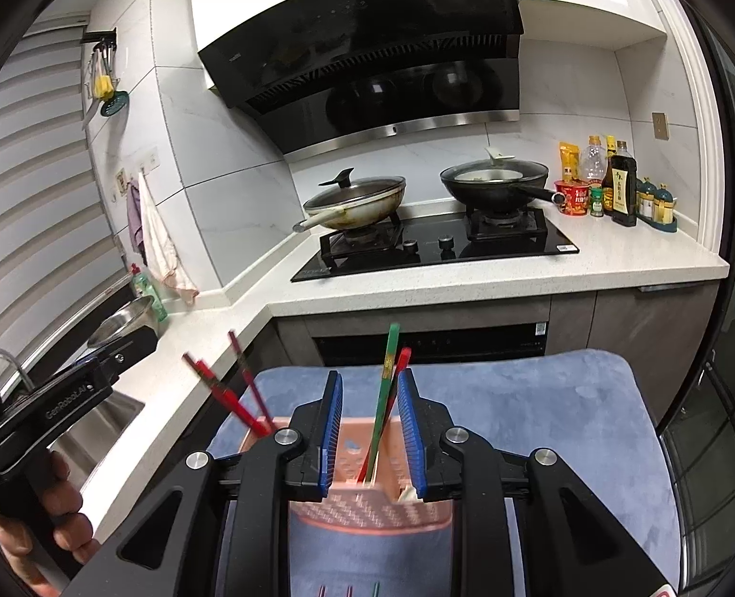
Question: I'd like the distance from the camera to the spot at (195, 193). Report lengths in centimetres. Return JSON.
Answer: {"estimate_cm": 66.4}

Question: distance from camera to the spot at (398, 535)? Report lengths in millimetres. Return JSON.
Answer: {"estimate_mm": 247}

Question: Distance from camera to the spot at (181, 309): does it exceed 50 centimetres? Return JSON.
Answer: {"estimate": true}

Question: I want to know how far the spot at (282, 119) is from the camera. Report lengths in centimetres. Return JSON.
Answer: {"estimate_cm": 87.7}

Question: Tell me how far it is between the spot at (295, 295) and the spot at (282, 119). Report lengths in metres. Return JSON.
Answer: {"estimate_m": 0.657}

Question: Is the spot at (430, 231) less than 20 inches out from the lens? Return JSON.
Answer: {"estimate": false}

